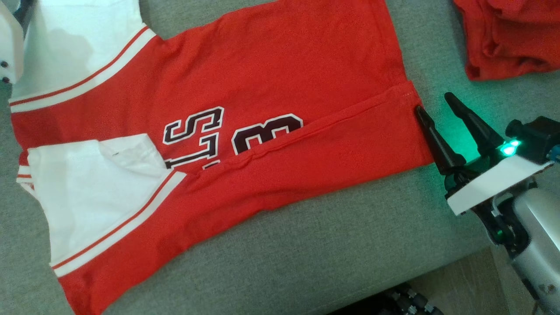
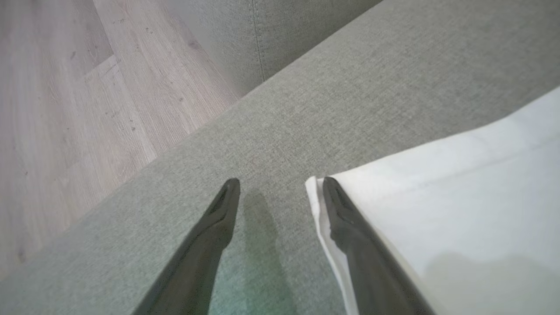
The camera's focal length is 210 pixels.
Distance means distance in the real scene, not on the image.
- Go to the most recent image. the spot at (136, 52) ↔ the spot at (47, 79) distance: 38.4 cm
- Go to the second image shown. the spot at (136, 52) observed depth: 67.9 cm
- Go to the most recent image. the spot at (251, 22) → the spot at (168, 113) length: 45.8 cm
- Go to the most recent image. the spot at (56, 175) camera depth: 60.0 cm
